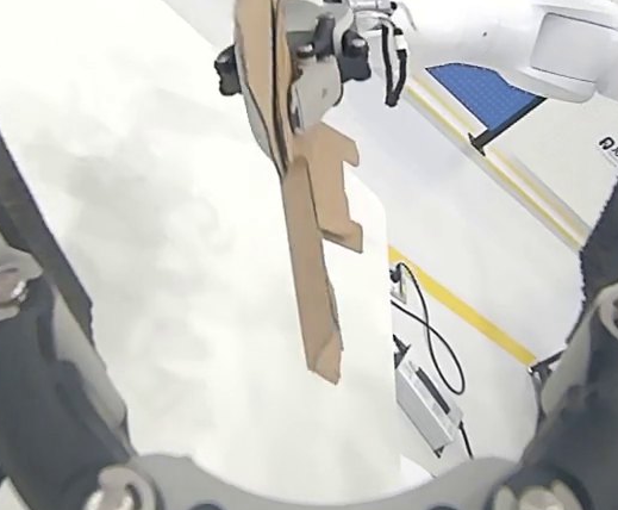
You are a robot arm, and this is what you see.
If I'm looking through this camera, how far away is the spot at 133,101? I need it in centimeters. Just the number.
56.3
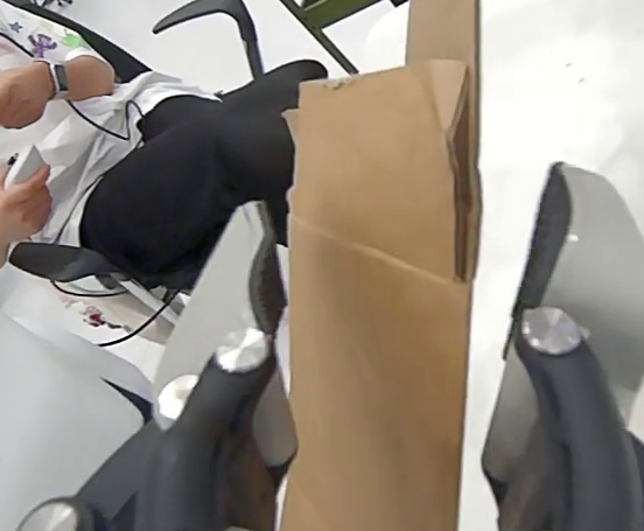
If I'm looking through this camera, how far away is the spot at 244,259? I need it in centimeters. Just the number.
10.4
